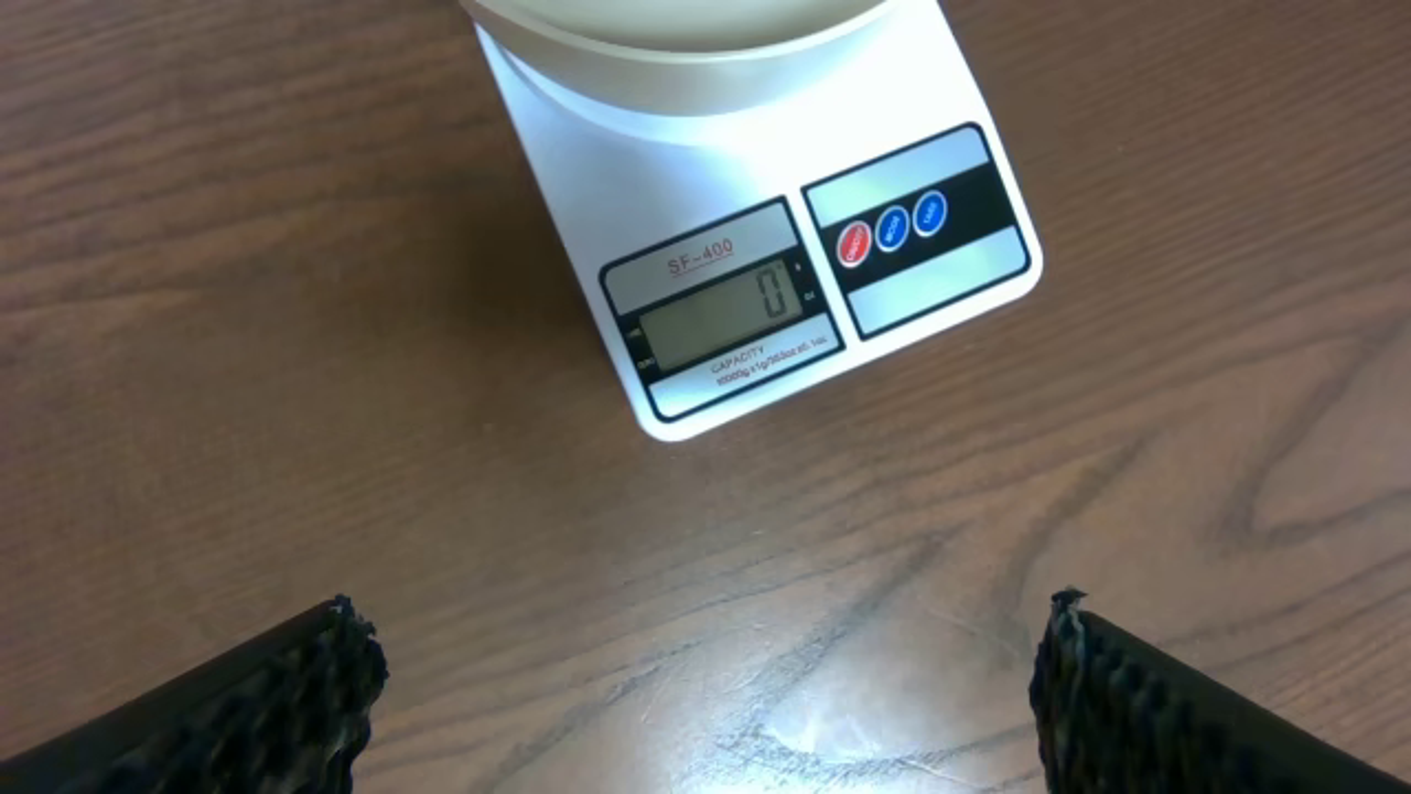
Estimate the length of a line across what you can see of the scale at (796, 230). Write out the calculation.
True size ≈ 14.9 cm
Edge pixels: (565, 243), (970, 75)
Size in pixels = √((970 − 565)² + (243 − 75)²) = 438 px
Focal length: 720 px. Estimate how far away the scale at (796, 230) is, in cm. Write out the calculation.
Depth = focal length × true size ÷ size in pixels = 720 × 14.9 ÷ 438 = 24.5 cm
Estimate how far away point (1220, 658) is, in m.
0.250
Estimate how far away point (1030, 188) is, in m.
0.263
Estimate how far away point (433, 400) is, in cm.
24.4
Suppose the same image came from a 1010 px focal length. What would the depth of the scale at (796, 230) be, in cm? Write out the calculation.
Depth = focal length × true size ÷ size in pixels = 1010 × 14.9 ÷ 438 = 34.4 cm
